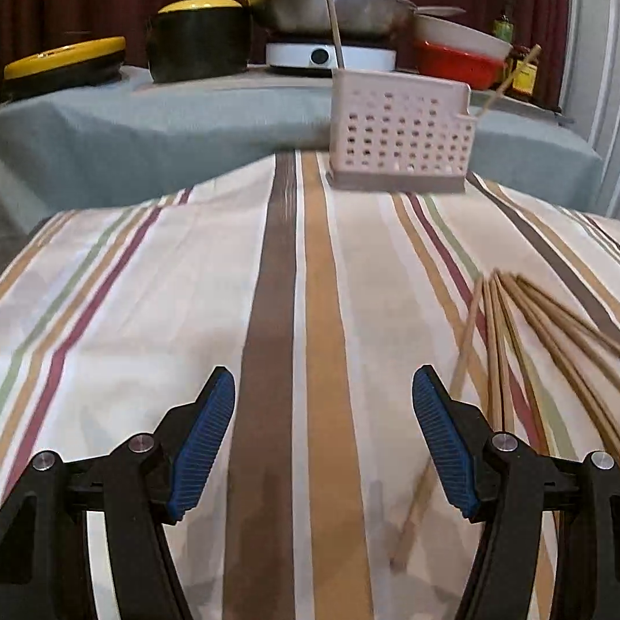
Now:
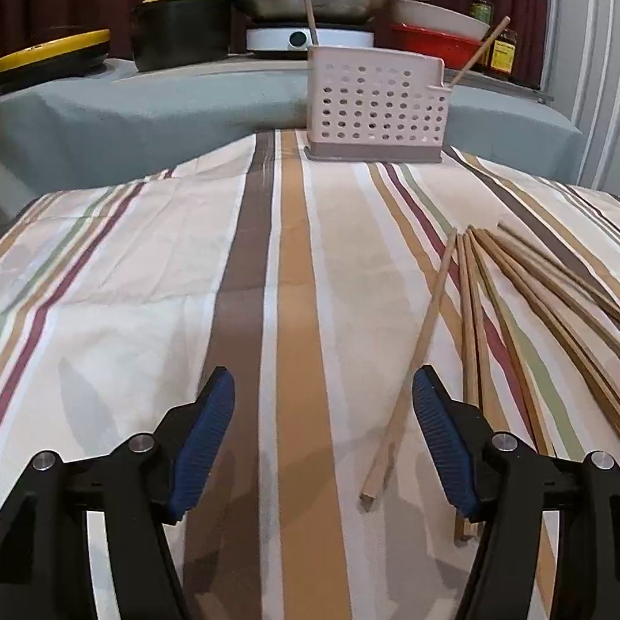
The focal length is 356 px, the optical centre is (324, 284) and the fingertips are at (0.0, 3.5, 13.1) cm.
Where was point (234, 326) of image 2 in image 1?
[262, 381]
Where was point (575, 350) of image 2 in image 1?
[594, 408]
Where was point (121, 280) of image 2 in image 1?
[141, 323]
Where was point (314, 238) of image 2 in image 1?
[340, 279]
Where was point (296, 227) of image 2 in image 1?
[321, 265]
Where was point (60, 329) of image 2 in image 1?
[80, 375]
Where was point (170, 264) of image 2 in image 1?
[192, 306]
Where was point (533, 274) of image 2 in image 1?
[557, 324]
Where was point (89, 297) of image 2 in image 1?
[108, 342]
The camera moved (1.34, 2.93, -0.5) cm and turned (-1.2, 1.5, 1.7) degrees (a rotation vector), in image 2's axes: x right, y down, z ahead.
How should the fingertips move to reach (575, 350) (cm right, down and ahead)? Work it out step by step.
Match in image 1: (594, 408)
Lens distortion: too large to triangulate
Estimated depth: about 18.3 cm
Right of the camera: about 16.0 cm
Down from the camera: about 4.2 cm
From the fingertips = (right, down, depth) - fingertips = (16.0, 4.2, 18.3) - (0.0, 3.5, 13.1) = (16.0, 0.7, 5.2) cm
If I closed now, would that point be between the fingertips? no
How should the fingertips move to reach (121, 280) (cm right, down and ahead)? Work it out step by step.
Match in image 1: (141, 323)
Lens distortion: too large to triangulate
Estimated depth: about 22.6 cm
Right of the camera: about -14.7 cm
Down from the camera: about -0.3 cm
From the fingertips = (right, down, depth) - fingertips = (-14.7, -0.3, 22.6) - (0.0, 3.5, 13.1) = (-14.7, -3.8, 9.5) cm
If I closed now, would that point be between the fingertips? no
